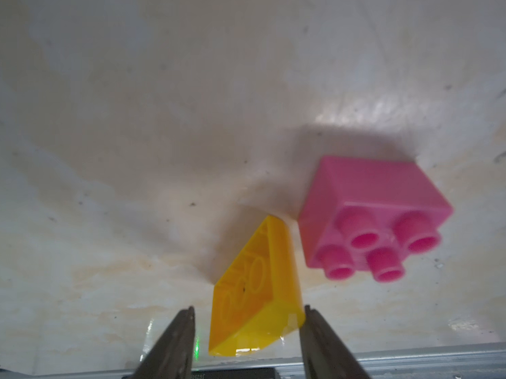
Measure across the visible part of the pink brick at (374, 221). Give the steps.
True span ~ 3.3 cm
Opposite edges: (371, 272), (379, 160)
Apparent span = sqrt((379 - 371)**2 + (272 - 160)**2) = 112 px
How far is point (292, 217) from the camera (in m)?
0.087
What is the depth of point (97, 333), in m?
0.184
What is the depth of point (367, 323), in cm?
16.8
